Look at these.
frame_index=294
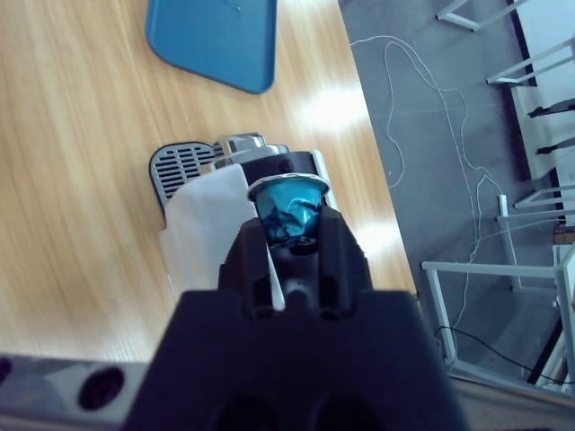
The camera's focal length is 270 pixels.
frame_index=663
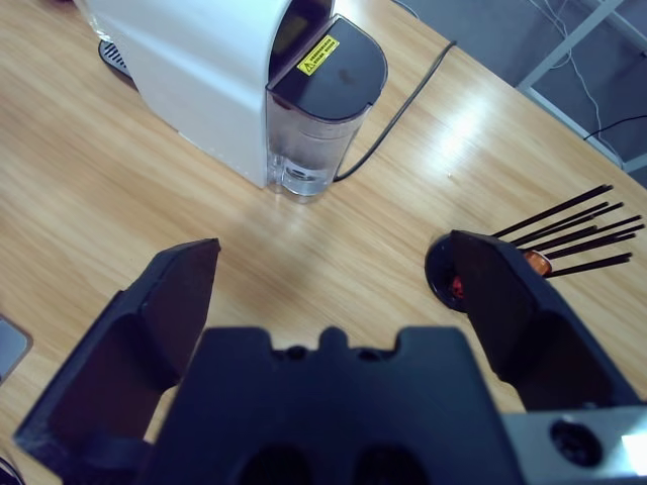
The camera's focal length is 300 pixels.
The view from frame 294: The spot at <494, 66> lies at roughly 284.8 cm from the camera.
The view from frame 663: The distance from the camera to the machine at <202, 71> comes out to 24.1 cm.
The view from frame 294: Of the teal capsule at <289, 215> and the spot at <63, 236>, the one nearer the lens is the teal capsule at <289, 215>.
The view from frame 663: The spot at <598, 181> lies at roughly 50.5 cm from the camera.
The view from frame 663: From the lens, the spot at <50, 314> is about 30.0 cm away.
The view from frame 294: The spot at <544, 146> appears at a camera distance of 299.5 cm.
